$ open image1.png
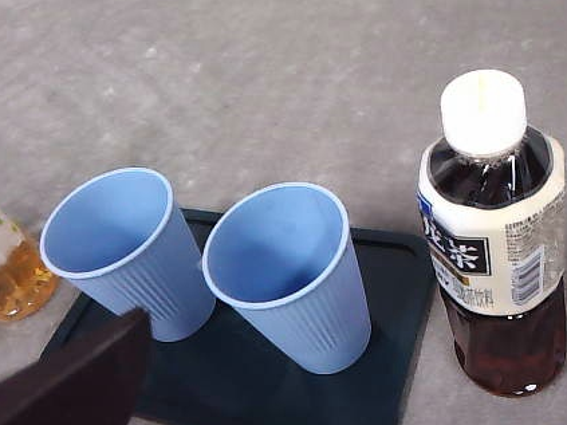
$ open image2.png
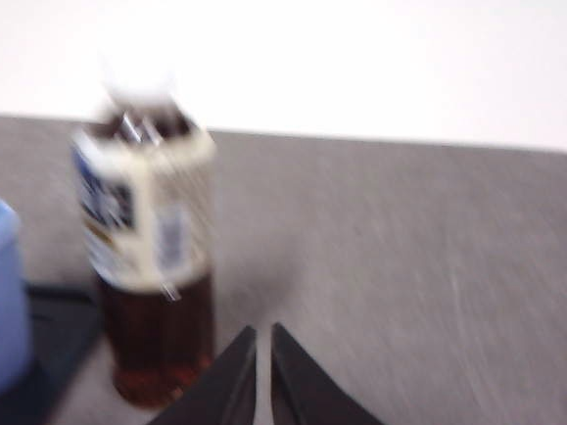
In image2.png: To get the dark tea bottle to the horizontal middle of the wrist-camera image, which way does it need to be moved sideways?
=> right
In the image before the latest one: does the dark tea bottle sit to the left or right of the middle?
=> right
